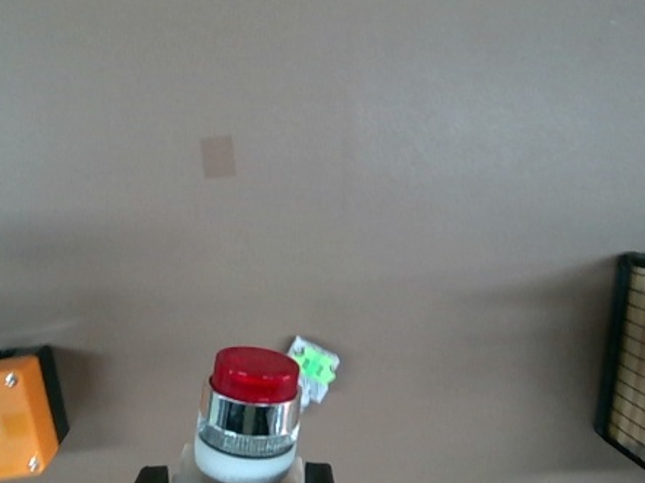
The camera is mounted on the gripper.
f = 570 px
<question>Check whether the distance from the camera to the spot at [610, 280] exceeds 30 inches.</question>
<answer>No.</answer>
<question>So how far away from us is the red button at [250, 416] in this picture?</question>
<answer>5.3 inches.</answer>
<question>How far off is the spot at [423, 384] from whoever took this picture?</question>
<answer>18.4 inches.</answer>
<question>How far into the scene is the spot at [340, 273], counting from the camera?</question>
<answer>17.5 inches.</answer>
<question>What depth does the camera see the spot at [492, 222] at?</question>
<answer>18.0 inches.</answer>
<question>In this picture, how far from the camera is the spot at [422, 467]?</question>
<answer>18.7 inches.</answer>
